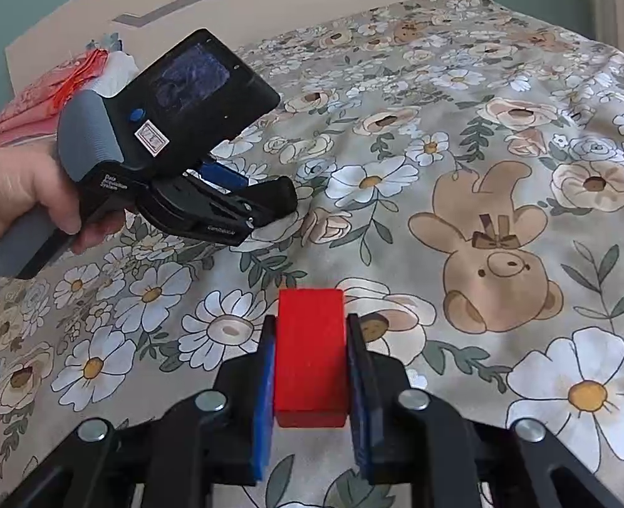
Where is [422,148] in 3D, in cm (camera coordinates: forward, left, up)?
(34.6, -10.5, 10.0)

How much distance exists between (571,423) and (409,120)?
0.355m

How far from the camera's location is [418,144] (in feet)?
1.166

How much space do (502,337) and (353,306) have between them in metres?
0.088

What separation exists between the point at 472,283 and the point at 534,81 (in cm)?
36.3

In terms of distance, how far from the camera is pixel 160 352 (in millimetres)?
243

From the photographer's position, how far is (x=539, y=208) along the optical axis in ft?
0.782

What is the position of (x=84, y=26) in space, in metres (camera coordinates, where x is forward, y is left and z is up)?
(1.054, 0.843, 0.829)

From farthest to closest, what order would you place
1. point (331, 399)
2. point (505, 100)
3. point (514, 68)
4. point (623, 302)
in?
1. point (514, 68)
2. point (505, 100)
3. point (623, 302)
4. point (331, 399)

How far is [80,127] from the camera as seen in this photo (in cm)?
15.5

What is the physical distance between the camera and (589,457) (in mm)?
114

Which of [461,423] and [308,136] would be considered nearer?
[461,423]

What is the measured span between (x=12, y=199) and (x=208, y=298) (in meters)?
0.154

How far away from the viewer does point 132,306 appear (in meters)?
0.290

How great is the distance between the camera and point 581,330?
0.162m

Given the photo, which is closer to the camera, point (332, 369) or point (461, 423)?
point (461, 423)

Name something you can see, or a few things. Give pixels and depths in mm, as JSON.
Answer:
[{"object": "floral bedspread", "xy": [595, 263], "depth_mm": 187}, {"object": "red block", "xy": [310, 358], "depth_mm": 103}]

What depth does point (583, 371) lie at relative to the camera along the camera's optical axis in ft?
0.476
